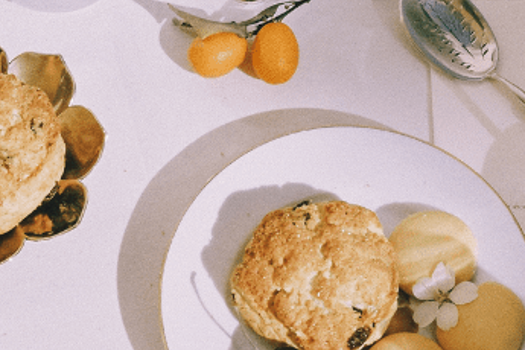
The camera is separated from the spot at (x=419, y=297) by 0.51 meters.
Looking through the camera, the brass lotus-shaped bowl located at (x=70, y=128) is about 0.53 meters away.
Measured point to point, the spot at (x=175, y=160) and the brass lotus-shaped bowl located at (x=70, y=128) are 0.05 meters apart.
